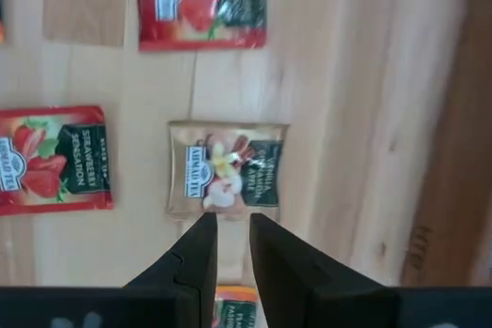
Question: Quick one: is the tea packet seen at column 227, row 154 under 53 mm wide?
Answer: No

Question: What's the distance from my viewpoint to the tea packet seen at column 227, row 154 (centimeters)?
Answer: 20 cm

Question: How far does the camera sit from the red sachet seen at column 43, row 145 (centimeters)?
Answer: 18 cm

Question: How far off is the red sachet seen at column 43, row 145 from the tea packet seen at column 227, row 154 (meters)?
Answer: 0.11 m

